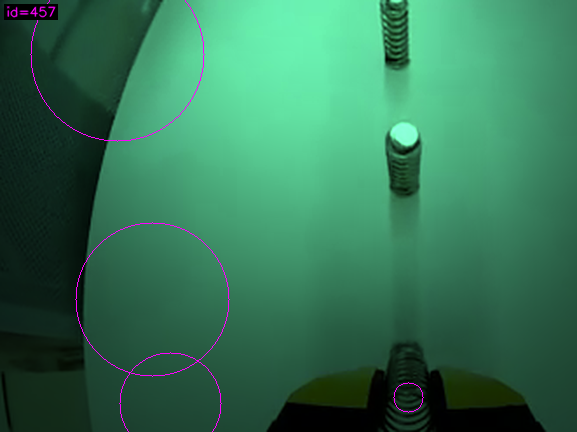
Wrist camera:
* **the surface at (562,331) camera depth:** 15cm
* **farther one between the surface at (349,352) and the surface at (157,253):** the surface at (157,253)
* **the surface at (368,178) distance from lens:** 20cm
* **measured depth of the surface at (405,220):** 19cm
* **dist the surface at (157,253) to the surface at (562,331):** 24cm
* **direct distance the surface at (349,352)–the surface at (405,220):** 8cm
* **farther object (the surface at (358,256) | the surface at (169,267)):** the surface at (169,267)
